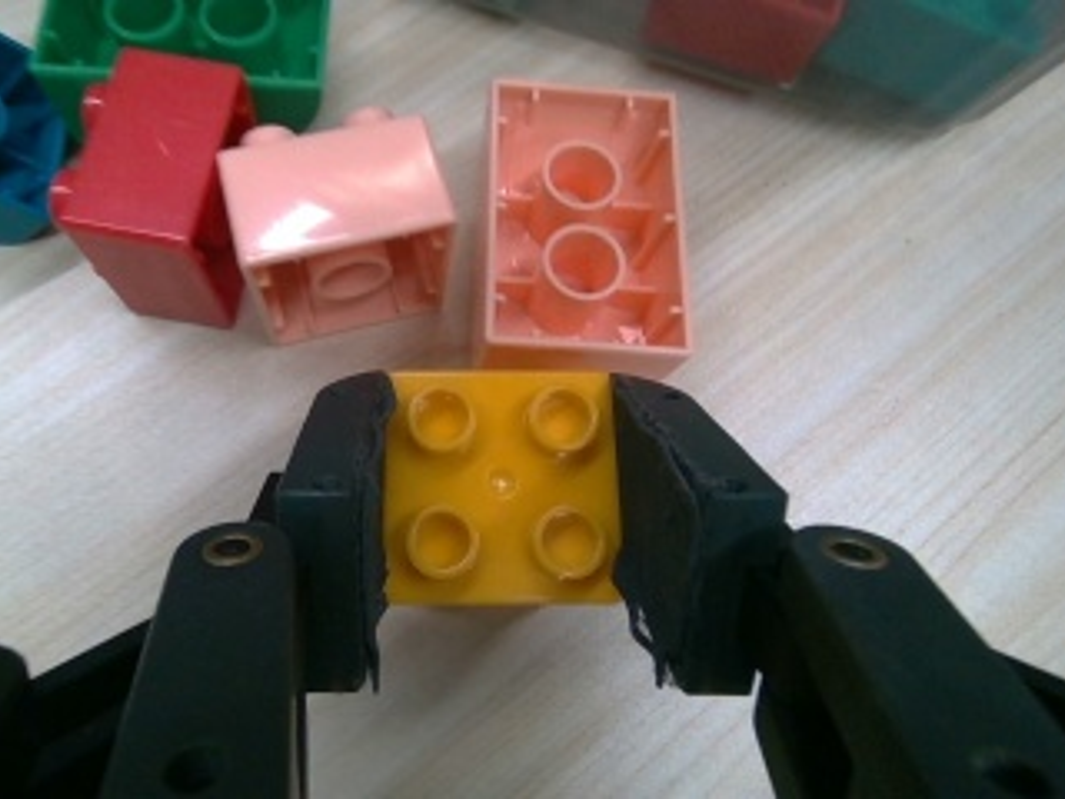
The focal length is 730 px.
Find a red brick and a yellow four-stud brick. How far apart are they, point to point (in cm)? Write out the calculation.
Red brick: at (154, 184), depth ≈ 10.5 cm
Yellow four-stud brick: at (497, 501), depth ≈ 9.3 cm
Difference in the image plane ≈ 6.6 cm
Depth difference = 10.5 − 9.3 = 1.2 cm
Distance = √(difference in the image plane² + depth difference²) = √(6.6² + 1.2²) = 6.7 cm
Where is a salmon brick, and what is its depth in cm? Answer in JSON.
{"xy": [584, 228], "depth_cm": 9.6}
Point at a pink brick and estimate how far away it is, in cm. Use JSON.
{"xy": [337, 228], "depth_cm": 10.4}
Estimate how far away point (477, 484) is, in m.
0.093
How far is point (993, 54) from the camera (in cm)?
12.4
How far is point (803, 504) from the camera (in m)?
0.128
